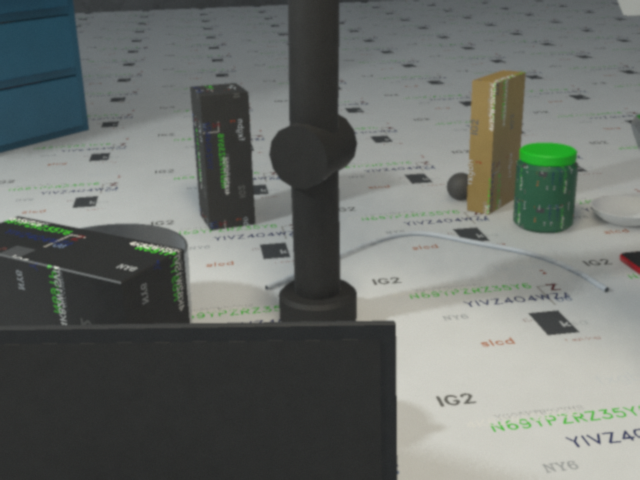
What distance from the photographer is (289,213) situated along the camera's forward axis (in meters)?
1.236

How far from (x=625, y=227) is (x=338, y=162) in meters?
0.520

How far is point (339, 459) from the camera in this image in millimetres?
471

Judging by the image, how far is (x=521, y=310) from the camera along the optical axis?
0.919 metres

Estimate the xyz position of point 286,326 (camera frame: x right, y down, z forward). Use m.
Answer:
(-0.019, 0.048, 0.463)

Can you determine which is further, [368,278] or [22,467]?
[368,278]

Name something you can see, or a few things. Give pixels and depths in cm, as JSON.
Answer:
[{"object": "ball", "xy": [458, 186], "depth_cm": 124.8}]

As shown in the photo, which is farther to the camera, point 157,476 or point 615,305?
point 615,305

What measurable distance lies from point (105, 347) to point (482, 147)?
0.819m

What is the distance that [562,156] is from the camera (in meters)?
1.096

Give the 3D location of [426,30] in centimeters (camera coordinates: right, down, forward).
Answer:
(39.8, -78.2, 312.5)

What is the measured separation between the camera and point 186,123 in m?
1.795

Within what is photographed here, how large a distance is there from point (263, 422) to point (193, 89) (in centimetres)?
75.9

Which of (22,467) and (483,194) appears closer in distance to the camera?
(22,467)

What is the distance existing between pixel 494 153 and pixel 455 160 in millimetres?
299

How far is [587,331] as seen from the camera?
2.853ft

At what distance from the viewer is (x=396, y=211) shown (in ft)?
4.048

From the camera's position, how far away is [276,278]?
1.015 metres
